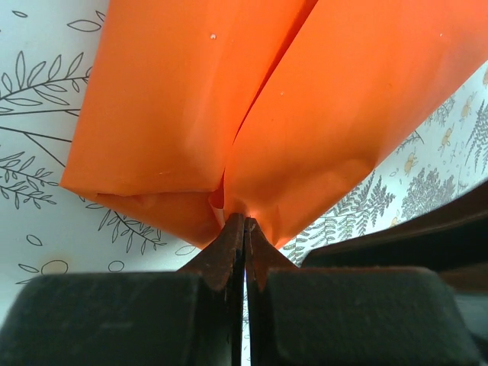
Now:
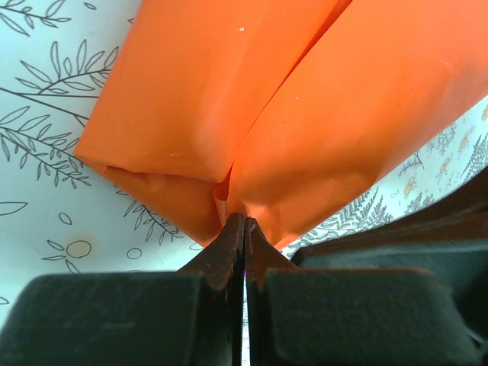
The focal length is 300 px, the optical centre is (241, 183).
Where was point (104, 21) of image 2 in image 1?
[40, 28]
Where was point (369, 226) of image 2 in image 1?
[370, 208]
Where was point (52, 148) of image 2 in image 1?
[6, 170]
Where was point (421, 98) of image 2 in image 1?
[409, 70]
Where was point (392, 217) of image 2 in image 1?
[394, 197]
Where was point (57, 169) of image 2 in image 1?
[16, 191]
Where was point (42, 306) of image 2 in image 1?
on the gripper
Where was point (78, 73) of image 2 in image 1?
[21, 88]
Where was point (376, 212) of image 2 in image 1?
[375, 193]
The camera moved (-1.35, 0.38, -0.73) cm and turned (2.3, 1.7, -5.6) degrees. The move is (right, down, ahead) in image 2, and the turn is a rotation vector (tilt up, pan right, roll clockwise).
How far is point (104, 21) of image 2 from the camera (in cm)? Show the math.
Same point in image 1: (40, 28)
Lens distortion: small
Without the rotation = (40, 28) rotated by (-2.3, -1.7, 5.6) degrees = (47, 21)
Shift in x = 47 - 104 = -57 px
Pixels from centre = 47 - 241 = -194 px
Depth = (focal length * move right - pixels from centre * move ahead) / shift = (300 * (-1.35) - (-194) * (-0.73)) / (-57) = (-405 - 141.62) / (-57) = -546.62 / (-57) = 9.6 cm
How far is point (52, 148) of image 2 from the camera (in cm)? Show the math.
Same point in image 1: (6, 170)
Lens distortion: small
Without the rotation = (6, 170) rotated by (-2.3, -1.7, 5.6) degrees = (-6, 158)
Shift in x = -6 - 52 = -58 px
Pixels from centre = -6 - 241 = -247 px
Depth = (focal length * move right - pixels from centre * move ahead) / shift = (300 * (-1.35) - (-247) * (-0.73)) / (-58) = (-405 - 180.31) / (-58) = -585.31 / (-58) = 10.1 cm
